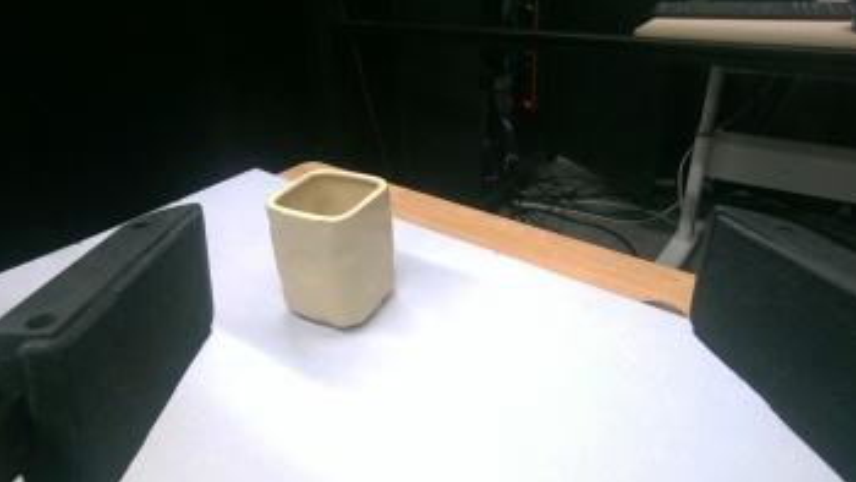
Longest side of the cup — how long? Answer in a sentence.
The true length of the cup, not its pixel size, is 134mm.

For a two-finger grasp, how wide is the cup? Answer in a sentence.
Width-wise, the cup comes in at 96mm.

What is the distance between the camera and the cup? Answer in a sentence.
Looking through the camera, the cup is about 408mm away.

